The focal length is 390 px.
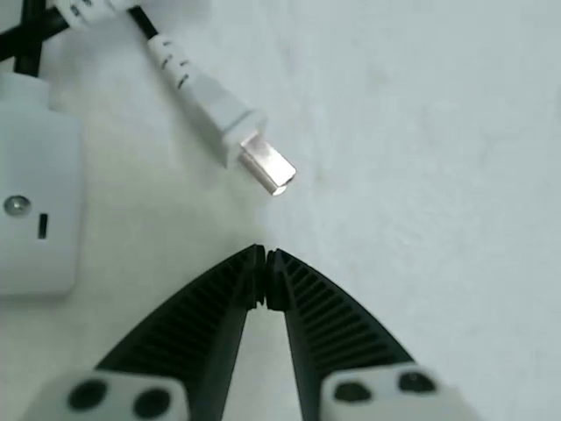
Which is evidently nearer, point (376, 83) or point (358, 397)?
point (358, 397)

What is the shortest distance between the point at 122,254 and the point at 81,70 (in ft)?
0.178

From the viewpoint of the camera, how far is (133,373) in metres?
0.078

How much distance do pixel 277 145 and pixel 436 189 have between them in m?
0.053

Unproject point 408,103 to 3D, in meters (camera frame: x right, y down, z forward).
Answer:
(0.036, -0.033, 0.120)

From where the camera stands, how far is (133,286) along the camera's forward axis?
12.5cm

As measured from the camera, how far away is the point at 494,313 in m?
0.137

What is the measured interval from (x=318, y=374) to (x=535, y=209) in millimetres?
96

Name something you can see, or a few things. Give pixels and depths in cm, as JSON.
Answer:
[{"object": "two-prong plug", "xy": [230, 132], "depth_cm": 9.6}]

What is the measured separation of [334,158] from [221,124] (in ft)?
0.130

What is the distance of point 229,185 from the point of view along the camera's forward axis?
0.120 metres

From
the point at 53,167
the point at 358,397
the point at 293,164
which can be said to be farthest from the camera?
the point at 293,164

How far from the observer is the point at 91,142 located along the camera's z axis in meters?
0.115

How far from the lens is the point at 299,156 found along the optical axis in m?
0.120

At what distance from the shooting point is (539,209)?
13.1cm

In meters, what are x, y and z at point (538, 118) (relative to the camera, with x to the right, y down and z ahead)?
(0.078, -0.029, 0.124)

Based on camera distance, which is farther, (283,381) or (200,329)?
(283,381)

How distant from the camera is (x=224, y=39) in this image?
0.112 m
